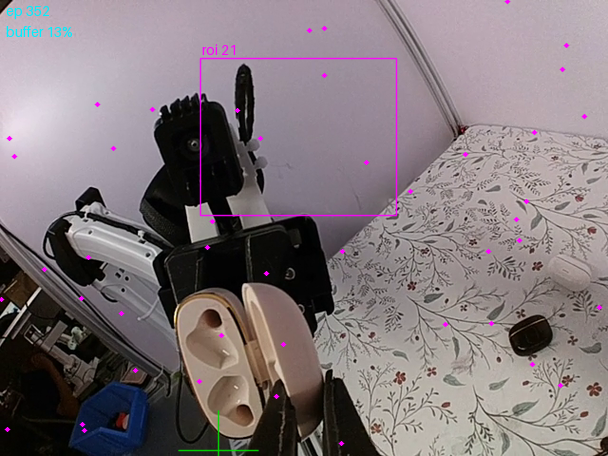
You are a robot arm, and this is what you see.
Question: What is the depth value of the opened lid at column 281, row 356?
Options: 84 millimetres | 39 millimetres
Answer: 84 millimetres

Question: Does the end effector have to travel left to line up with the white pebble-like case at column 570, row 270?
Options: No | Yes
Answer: No

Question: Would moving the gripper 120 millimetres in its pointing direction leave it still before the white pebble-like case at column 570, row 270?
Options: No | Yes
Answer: Yes

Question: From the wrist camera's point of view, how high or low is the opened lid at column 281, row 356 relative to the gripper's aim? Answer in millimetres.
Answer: 19 millimetres up.

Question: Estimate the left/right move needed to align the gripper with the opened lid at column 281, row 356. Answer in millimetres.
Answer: 8 millimetres to the left.

